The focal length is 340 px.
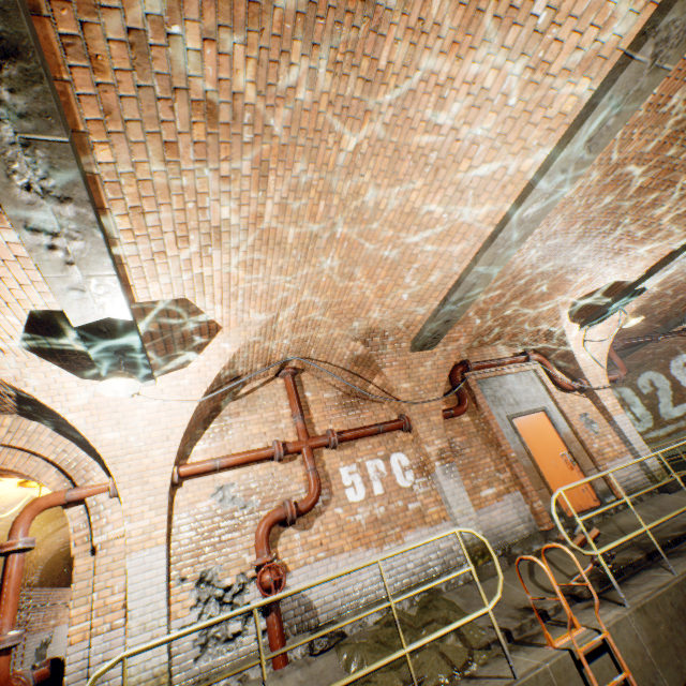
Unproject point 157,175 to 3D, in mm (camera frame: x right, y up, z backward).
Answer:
(-1577, 1422, -2908)

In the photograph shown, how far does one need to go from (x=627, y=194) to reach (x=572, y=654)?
6186 millimetres

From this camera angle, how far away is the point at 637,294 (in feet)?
25.4

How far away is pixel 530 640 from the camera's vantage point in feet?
13.0

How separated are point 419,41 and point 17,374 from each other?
5.82 meters

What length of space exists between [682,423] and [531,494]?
13557mm

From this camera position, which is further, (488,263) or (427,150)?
(488,263)

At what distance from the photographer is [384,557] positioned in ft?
11.6

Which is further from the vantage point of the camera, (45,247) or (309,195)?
(309,195)

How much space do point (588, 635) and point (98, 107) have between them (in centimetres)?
646

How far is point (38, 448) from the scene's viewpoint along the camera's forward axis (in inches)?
200

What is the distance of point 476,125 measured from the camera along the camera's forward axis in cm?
351

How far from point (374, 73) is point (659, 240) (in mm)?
6780

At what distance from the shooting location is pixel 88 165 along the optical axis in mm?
2605

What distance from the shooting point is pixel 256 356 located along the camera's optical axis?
598 centimetres

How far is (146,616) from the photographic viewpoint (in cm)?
432

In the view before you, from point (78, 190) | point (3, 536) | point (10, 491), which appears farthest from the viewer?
point (3, 536)

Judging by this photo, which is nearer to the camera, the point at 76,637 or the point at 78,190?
the point at 78,190

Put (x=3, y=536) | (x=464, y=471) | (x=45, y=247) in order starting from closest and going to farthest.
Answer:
1. (x=45, y=247)
2. (x=464, y=471)
3. (x=3, y=536)

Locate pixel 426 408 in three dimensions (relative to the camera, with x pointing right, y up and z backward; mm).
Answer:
(1688, -1339, -6969)

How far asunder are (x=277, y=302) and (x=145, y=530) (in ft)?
12.1

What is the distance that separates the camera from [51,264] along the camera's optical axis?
3023mm

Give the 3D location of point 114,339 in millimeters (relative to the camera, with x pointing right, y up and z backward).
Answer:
(-2690, 44, -4031)
